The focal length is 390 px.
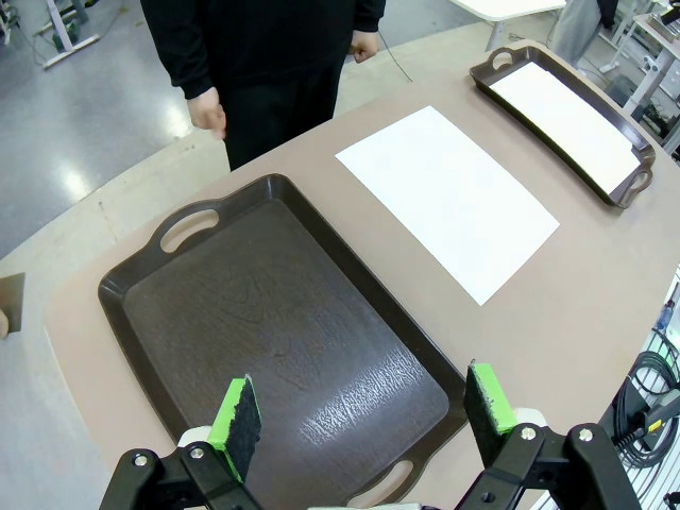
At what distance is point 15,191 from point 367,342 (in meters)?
2.12

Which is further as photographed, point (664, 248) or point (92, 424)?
point (664, 248)

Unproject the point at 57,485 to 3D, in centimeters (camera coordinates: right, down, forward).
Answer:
(-109.9, 87.3, 100.5)

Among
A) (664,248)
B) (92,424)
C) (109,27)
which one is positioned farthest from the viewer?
(109,27)

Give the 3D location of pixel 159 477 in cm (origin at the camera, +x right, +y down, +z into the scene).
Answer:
(-4.6, 5.5, 7.9)

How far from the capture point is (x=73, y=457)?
1.06 m

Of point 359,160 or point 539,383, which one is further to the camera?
point 359,160

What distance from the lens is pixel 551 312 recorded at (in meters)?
0.47

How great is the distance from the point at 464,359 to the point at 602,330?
23.3 centimetres

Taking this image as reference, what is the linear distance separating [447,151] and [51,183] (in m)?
1.91

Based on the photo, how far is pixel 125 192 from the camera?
4.990 ft

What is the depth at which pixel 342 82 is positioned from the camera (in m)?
1.82

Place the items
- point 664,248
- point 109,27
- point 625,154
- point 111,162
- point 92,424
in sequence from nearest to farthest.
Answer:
point 92,424 < point 664,248 < point 625,154 < point 111,162 < point 109,27

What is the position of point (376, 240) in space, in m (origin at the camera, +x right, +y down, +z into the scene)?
(0.047, -0.026, 0.491)

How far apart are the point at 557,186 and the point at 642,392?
46.4 centimetres

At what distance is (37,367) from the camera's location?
3.891 ft

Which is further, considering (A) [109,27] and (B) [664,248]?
(A) [109,27]

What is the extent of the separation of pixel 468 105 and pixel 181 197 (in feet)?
4.20

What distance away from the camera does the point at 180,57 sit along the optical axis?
0.53 meters

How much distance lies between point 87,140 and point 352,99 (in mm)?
1403

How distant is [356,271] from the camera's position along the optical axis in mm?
455

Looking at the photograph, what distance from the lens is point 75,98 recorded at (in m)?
1.78

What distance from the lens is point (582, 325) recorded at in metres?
0.46
